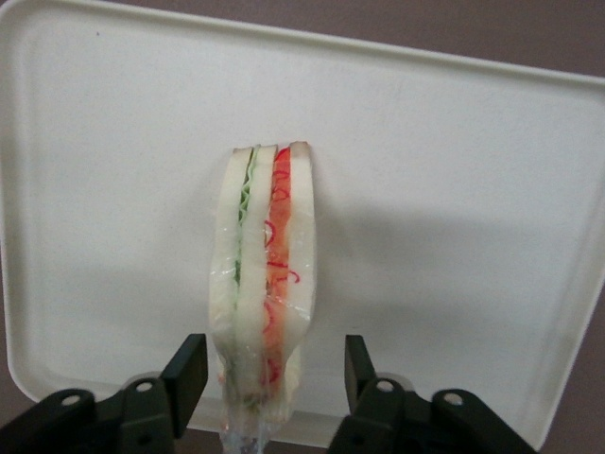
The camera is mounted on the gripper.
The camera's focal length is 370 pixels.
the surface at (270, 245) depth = 0.181 metres.
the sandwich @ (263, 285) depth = 0.171 metres.
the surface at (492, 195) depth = 0.227 metres.
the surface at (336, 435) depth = 0.085 metres.
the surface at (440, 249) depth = 0.236 metres.
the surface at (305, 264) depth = 0.179 metres.
